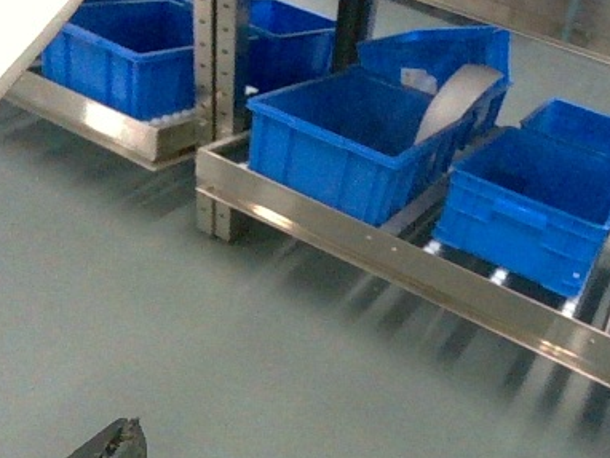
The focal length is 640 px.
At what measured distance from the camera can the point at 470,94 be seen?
5.151ft

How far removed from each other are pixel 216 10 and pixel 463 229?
0.706 meters

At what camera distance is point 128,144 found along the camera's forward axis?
5.176 ft

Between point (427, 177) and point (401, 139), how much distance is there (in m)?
0.271

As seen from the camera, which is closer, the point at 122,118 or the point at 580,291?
the point at 580,291

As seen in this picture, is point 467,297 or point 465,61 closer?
point 467,297

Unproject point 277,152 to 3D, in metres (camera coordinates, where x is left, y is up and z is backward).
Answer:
(0.058, 0.159, -1.371)

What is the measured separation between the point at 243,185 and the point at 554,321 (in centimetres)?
70.5

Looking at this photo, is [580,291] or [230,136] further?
[230,136]

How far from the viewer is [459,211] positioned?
1288 mm

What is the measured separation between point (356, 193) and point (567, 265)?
435 millimetres

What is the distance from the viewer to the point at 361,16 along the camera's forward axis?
1.981m

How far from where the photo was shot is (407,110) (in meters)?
1.699

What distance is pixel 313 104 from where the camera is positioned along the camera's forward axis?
5.144 ft

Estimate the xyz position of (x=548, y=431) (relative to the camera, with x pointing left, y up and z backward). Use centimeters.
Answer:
(-54.2, -45.2, -136.2)

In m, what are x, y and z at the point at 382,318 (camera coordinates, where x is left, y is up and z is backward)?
(-0.197, -0.230, -1.621)

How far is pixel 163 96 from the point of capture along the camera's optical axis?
1607 millimetres

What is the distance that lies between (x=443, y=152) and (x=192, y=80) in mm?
649

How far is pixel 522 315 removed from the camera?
3.859ft

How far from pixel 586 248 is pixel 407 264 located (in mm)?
339

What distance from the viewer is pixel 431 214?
1.459m
